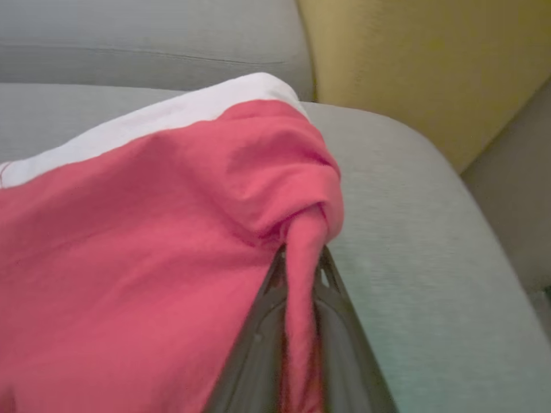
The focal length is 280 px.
From where the picture was taken, the spot at (434, 18) is about 30 cm away.
The distance between the camera and the folded red garment at (119, 229) comes out to 15 cm.
Measured from the camera, the farther of the spot at (353, 195) and the spot at (213, 72) is the spot at (213, 72).
Of the spot at (406, 101) and the spot at (424, 390), the one with the larger depth is the spot at (406, 101).
In this image, the depth of the spot at (431, 385) is roughly 14 cm.
The camera is separated from the spot at (410, 310) by 16 cm.
